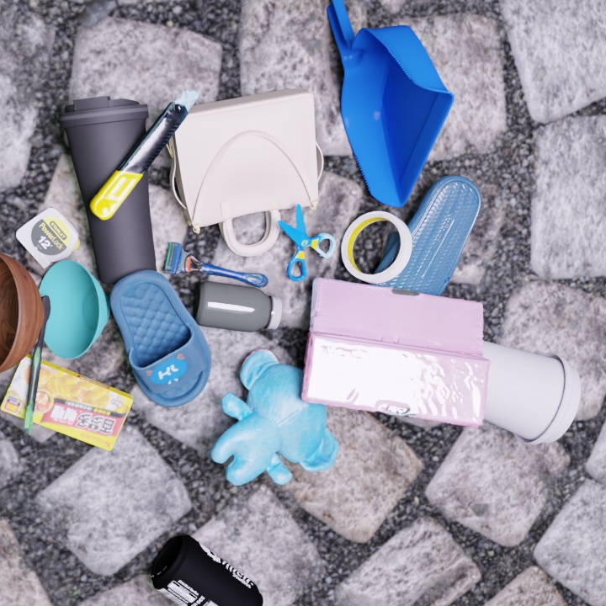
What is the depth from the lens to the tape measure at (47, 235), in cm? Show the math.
Edge pixels: (33, 217), (67, 257)
Actual size parallel to the image plane ≈ 6.6 cm
Size in the image = √((67 − 33)² + (257 − 217)²) = 52 px
Focal length ≈ 770 px
Depth = focal length × actual size / size in the image = 770 × 6.6 / 52 = 97.7 cm
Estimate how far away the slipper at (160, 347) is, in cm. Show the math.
Edge pixels: (131, 273), (188, 402)
Actual size parallel to the image plane ≈ 17.7 cm
Size in the image = √((188 − 131)² + (402 − 273)²) = 141 px
Depth = focal length × actual size / size in the image = 770 × 17.7 / 141 = 96.7 cm
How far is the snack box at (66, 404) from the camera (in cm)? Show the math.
Edge pixels: (11, 380), (123, 424)
Actual size parallel to the image plane ≈ 15.5 cm
Size in the image = √((123 − 11)² + (424 − 380)²) = 120 px
Depth = focal length × actual size / size in the image = 770 × 15.5 / 120 = 99.5 cm
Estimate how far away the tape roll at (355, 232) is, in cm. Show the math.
Edge pixels: (376, 210), (376, 284)
Actual size parallel to the image plane ≈ 9.6 cm
Size in the image = 284 − 210 = 74 px
Depth = focal length × actual size / size in the image = 770 × 9.6 / 74 = 99.9 cm
